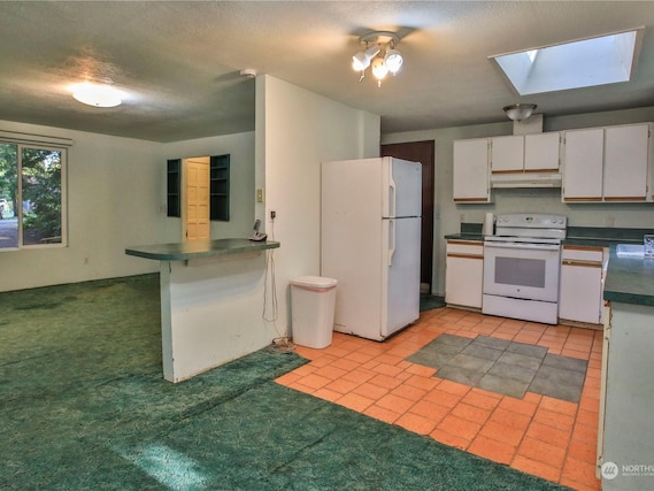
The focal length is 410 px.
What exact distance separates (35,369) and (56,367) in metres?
0.14

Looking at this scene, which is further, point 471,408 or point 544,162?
point 544,162

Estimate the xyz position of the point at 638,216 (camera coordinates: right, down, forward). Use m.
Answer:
(3.29, -0.30, 4.41)

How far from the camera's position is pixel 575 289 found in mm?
4231

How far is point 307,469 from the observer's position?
1907 mm

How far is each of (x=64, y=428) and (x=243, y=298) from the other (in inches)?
57.3

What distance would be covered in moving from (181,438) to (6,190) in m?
5.06

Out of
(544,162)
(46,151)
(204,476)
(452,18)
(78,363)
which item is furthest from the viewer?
(46,151)

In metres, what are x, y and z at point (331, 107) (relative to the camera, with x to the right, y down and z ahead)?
(0.04, -1.39, 4.15)

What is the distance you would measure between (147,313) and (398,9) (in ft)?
12.7

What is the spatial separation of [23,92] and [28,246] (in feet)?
8.38

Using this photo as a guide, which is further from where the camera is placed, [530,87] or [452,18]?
[530,87]

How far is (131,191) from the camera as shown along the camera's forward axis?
6.76 metres

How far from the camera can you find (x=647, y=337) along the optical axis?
165 centimetres

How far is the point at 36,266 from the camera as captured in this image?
571cm

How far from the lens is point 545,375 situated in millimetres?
3064

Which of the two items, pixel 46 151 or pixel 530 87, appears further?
pixel 46 151

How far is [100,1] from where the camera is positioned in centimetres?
214

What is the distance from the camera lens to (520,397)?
271 centimetres

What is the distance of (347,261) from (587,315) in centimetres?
250

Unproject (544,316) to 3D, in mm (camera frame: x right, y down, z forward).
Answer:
(2273, 747, 4350)

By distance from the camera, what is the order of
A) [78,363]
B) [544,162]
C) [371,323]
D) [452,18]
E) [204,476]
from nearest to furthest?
1. [204,476]
2. [452,18]
3. [78,363]
4. [371,323]
5. [544,162]

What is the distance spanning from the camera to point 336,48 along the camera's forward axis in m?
2.77
